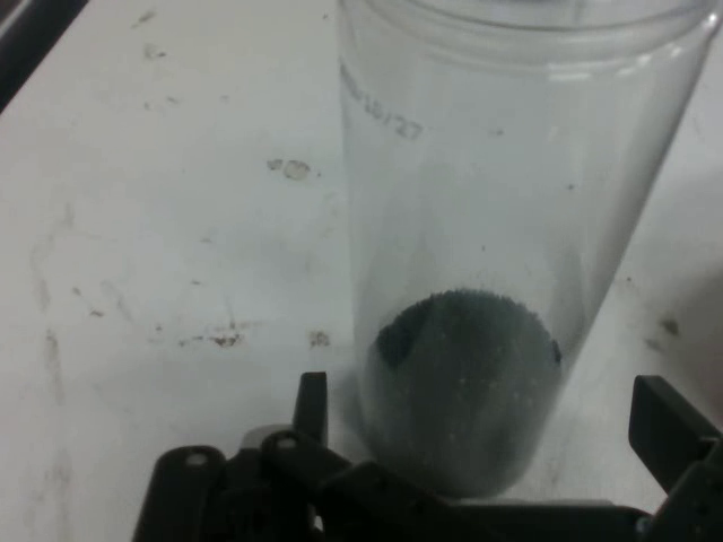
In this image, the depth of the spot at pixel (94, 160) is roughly 33.1 cm.
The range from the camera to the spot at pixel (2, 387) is 25.4 cm.
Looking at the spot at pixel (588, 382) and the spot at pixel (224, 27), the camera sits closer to the spot at pixel (588, 382).
